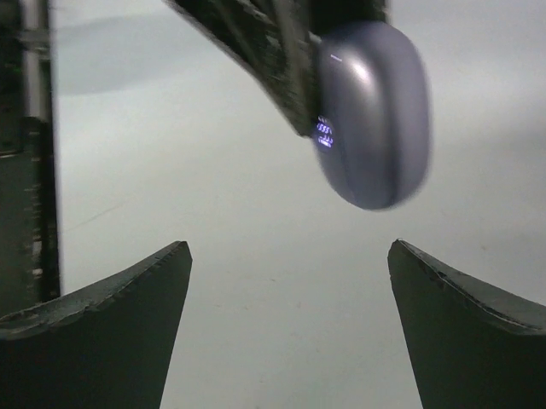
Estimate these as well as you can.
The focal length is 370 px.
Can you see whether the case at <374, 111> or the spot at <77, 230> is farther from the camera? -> The spot at <77, 230>.
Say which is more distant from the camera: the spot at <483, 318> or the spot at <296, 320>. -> The spot at <296, 320>.
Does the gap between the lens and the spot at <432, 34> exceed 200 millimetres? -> Yes.
